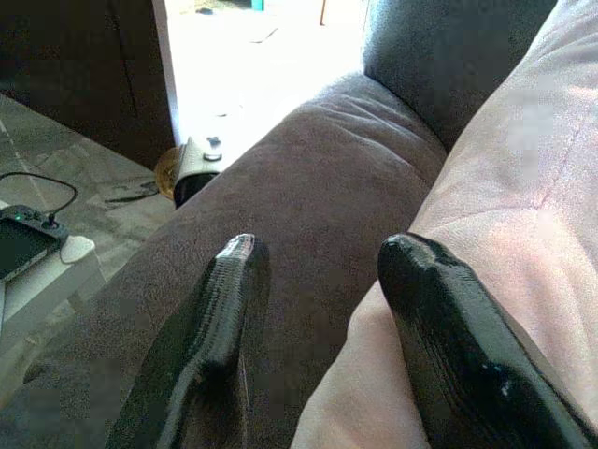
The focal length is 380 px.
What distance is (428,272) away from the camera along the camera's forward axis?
0.243 feet

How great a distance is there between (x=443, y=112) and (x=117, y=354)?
0.489 meters

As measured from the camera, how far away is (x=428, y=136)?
54.5 centimetres

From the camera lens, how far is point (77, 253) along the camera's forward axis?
23.25 inches

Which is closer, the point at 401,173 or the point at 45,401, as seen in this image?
the point at 45,401

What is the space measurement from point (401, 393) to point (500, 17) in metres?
0.539

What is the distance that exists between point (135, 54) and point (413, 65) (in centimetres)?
70.1

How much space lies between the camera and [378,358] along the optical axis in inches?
3.53

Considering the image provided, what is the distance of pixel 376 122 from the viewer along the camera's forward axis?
527mm

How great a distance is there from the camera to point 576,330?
0.284ft

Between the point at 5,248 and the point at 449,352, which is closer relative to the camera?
the point at 449,352

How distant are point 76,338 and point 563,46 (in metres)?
0.373

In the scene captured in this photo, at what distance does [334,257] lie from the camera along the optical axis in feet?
1.169

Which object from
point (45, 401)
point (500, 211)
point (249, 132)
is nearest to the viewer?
point (500, 211)

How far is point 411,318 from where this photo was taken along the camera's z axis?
80 mm

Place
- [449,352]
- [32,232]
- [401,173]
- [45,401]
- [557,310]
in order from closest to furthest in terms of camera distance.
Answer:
[449,352] → [557,310] → [45,401] → [401,173] → [32,232]

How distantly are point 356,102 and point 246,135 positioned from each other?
1.631 feet

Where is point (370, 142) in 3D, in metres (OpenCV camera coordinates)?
(0.089, -0.108, 0.492)

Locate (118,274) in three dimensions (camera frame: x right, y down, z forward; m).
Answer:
(-0.158, 0.042, 0.324)

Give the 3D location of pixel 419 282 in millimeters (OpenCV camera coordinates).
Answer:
(24, 11, 77)

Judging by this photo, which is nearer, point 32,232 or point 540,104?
point 540,104

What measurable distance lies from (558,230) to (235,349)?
0.097 metres

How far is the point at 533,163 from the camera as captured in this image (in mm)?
135
